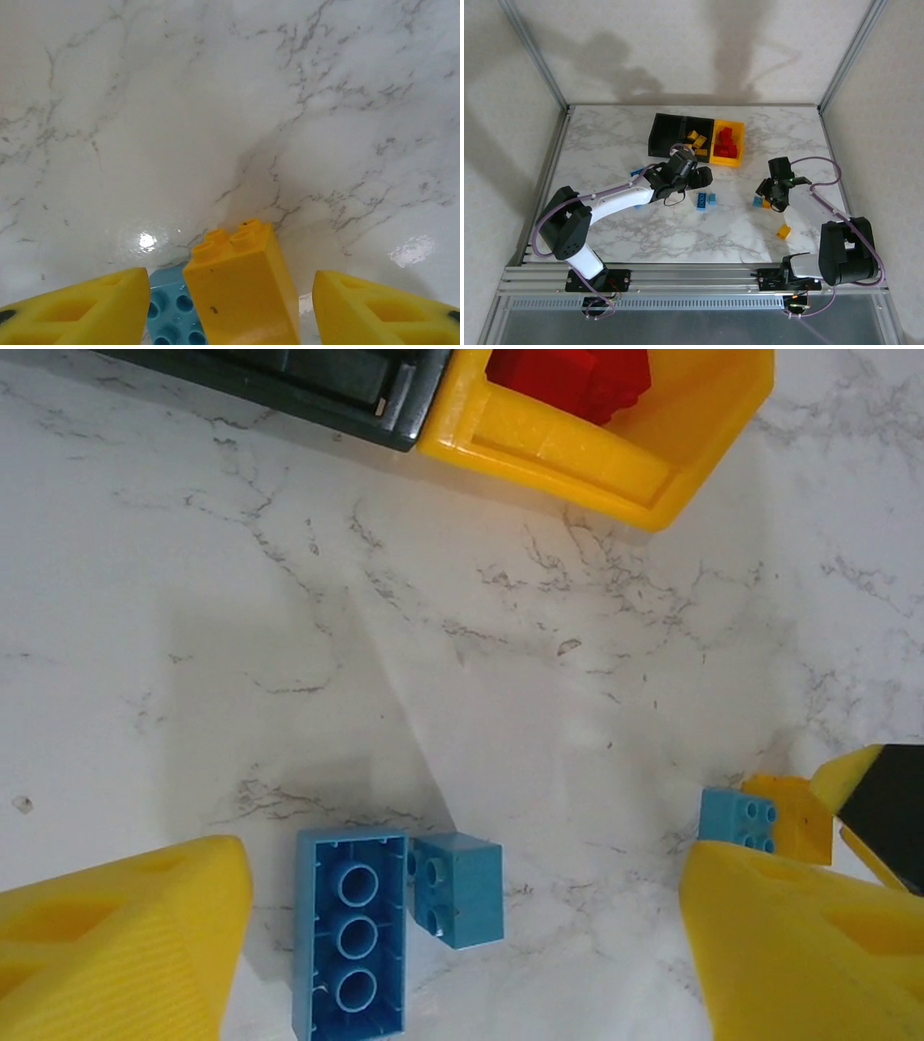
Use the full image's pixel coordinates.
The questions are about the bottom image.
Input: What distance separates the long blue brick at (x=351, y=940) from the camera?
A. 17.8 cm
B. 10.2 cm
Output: A
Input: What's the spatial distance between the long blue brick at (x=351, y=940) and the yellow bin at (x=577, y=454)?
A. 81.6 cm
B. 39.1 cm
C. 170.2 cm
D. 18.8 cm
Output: D
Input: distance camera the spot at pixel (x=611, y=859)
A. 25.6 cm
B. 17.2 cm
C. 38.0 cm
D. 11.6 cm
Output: A
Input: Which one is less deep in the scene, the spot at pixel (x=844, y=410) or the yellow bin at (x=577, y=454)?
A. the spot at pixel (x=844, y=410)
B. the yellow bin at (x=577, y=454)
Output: B
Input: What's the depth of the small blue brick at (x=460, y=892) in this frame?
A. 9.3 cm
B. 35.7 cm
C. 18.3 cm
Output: C
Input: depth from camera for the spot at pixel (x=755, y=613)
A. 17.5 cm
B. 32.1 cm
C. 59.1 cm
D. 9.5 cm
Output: B
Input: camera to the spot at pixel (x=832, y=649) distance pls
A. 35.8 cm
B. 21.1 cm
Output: A
